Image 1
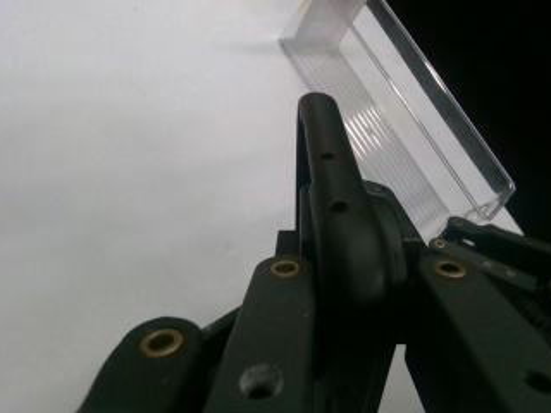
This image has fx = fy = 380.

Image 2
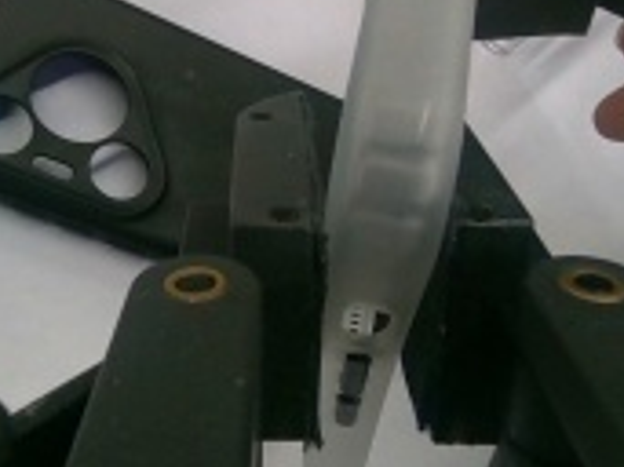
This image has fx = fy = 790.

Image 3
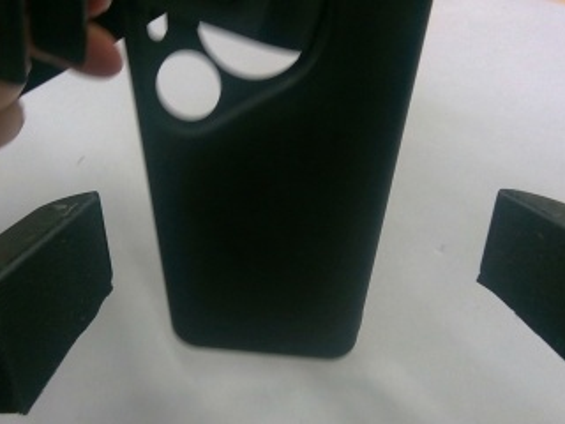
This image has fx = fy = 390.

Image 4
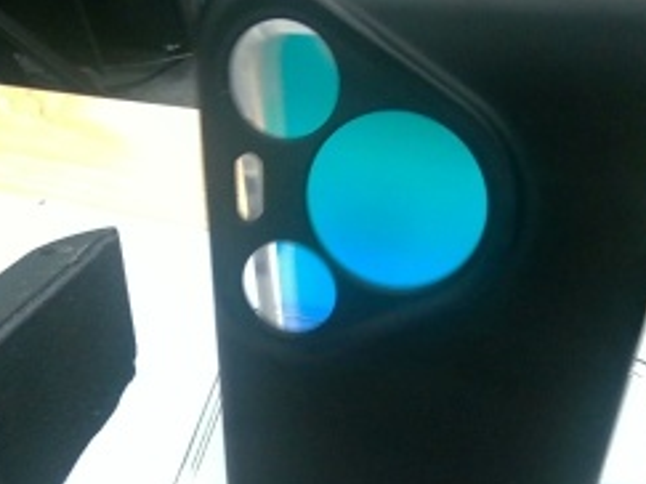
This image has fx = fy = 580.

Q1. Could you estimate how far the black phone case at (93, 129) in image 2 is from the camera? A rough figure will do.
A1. 232 millimeters.

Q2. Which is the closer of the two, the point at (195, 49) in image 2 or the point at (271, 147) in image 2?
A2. The point at (271, 147) in image 2.

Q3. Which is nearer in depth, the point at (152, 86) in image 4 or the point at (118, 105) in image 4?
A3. The point at (118, 105) in image 4.

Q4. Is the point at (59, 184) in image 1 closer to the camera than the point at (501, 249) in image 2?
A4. Nope.

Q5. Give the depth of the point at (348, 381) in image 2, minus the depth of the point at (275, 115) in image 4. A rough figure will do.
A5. 27 millimeters.

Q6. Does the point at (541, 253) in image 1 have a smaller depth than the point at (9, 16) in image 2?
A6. Yep.

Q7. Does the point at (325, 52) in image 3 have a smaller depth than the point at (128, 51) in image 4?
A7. Yep.

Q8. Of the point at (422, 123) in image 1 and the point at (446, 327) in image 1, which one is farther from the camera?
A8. The point at (422, 123) in image 1.

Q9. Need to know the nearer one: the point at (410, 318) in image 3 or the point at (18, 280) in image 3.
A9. The point at (18, 280) in image 3.

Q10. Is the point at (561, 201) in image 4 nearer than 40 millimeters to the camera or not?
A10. Nope.

